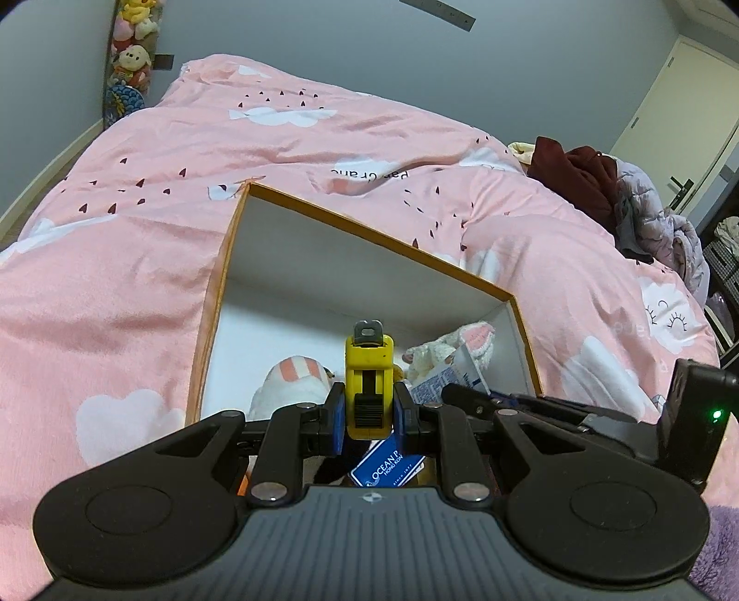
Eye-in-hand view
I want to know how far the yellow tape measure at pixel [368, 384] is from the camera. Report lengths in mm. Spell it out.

One hundred thirty-five millimetres

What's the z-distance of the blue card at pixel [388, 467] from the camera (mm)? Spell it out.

Two hundred twenty millimetres

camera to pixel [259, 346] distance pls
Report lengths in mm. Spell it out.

Two hundred eighty-six millimetres

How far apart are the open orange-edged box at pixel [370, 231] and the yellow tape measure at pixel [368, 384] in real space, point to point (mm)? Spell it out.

One hundred sixty-three millimetres

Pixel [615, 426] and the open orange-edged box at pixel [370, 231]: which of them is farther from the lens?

The open orange-edged box at pixel [370, 231]

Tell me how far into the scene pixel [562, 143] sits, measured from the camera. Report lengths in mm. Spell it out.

One thousand nine hundred twenty-two millimetres

